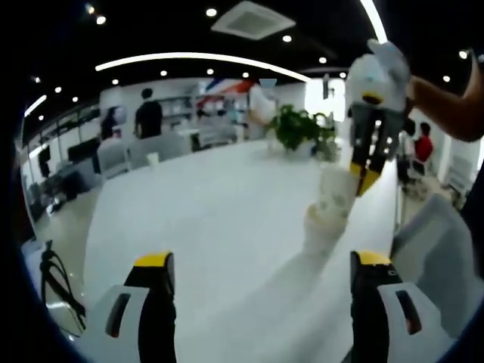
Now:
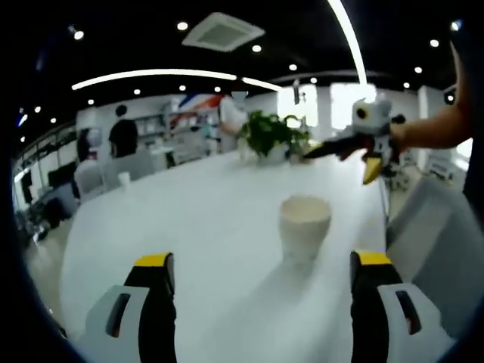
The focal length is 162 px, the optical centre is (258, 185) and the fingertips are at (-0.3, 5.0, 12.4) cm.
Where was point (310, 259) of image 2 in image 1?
[322, 254]
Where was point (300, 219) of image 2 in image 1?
[318, 215]
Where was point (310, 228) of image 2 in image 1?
[326, 224]
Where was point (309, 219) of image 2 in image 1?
[327, 216]
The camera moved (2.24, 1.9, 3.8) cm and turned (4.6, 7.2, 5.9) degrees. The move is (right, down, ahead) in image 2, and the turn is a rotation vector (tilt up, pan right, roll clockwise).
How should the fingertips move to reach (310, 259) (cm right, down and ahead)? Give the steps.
Same point in image 1: (322, 254)
Lens distortion: too large to triangulate
Depth ~ 23.2 cm
Right of the camera ~ 8.4 cm
Down from the camera ~ 11.9 cm
From the fingertips = (right, down, depth) - fingertips = (8.4, 11.9, 23.2) - (-0.3, 5.0, 12.4) = (8.7, 6.9, 10.8) cm
Is that point where the fingertips would close? no
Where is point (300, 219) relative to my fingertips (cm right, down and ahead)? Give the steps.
Same point in image 1: (318, 215)
Lens distortion: small
Corrected for the turn = (318, 215) rotated by (-4.6, -7.2, -5.9) degrees = (300, 222)
Shift in y = 222 - 219 = 3 px, too small to triangulate
Depth ~ 19.2 cm
Right of the camera ~ 5.2 cm
Down from the camera ~ 4.2 cm
From the fingertips = (right, down, depth) - fingertips = (5.2, 4.2, 19.2) - (-0.3, 5.0, 12.4) = (5.5, -0.8, 6.8) cm
Is that point where the fingertips would close? no
